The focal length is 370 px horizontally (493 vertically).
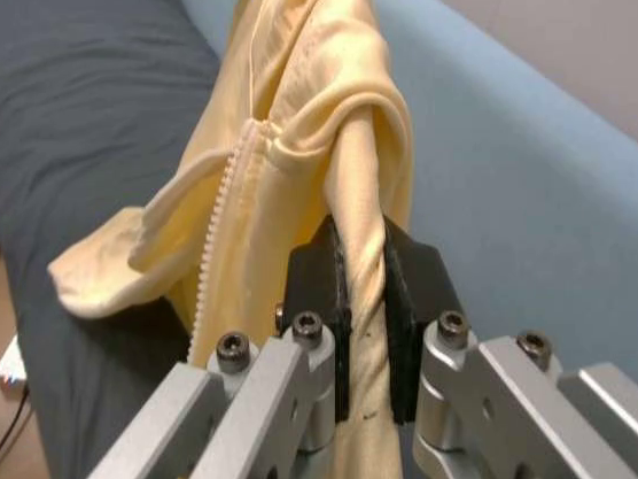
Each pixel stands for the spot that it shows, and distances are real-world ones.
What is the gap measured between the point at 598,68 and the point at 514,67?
0.115m

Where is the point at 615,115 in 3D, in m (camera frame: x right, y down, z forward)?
(0.440, -0.138, 0.546)

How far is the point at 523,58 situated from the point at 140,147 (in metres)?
0.719

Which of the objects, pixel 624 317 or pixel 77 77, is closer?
pixel 624 317

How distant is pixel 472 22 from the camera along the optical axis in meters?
0.674

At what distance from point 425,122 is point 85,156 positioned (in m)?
0.632

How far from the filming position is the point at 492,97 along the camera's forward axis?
57.4cm

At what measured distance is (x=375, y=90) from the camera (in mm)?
134

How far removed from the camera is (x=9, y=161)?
0.688 metres

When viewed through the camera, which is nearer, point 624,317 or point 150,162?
point 624,317

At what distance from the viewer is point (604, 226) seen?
48.4 cm

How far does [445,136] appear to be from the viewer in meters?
0.630

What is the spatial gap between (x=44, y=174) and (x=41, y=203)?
0.056 m

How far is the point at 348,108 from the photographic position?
0.133 m

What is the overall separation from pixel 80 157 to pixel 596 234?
2.805 feet

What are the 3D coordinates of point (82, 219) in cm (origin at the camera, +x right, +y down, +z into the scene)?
(-40.3, -2.5, 63.6)

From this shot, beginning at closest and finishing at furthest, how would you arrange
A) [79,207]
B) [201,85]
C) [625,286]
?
[625,286], [79,207], [201,85]

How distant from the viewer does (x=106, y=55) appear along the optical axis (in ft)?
2.918

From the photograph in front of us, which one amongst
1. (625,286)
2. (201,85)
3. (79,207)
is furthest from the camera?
(201,85)

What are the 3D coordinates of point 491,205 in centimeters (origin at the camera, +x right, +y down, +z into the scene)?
(27.6, -4.1, 59.2)

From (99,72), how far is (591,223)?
3.186ft

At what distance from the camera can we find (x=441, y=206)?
2.185ft
